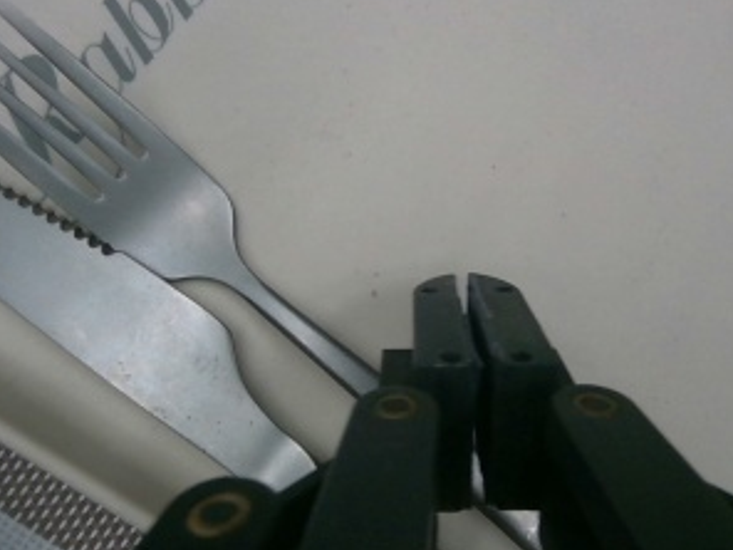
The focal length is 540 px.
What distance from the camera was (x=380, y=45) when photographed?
0.12 metres

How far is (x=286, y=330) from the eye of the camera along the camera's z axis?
11.2 centimetres

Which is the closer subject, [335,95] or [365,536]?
[365,536]

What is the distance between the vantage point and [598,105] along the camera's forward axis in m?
0.12

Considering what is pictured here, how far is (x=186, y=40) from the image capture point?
12.2 cm

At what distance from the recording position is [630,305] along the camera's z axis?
11.6 cm

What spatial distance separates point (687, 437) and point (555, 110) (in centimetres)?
8.0

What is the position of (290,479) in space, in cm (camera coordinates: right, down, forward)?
(-1.4, 4.0, 10.7)

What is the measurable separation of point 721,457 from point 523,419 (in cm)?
7.4

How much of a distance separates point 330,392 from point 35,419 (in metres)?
0.05

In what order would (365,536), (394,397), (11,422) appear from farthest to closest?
(11,422) → (394,397) → (365,536)

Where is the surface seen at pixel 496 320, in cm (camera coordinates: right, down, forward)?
(2.0, 0.7, 8.1)

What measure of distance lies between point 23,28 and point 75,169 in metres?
0.03

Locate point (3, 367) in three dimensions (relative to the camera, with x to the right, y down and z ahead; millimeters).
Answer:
(-68, 18, 108)

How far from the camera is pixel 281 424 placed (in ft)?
0.36

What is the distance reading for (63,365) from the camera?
4.29 inches

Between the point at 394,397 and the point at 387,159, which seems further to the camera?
the point at 387,159

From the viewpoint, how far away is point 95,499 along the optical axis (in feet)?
0.35

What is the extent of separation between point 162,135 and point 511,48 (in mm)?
81

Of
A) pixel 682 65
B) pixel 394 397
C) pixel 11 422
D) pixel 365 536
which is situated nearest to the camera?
pixel 365 536

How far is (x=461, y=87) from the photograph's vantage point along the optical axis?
12.3 centimetres

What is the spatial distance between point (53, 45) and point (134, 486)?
93mm
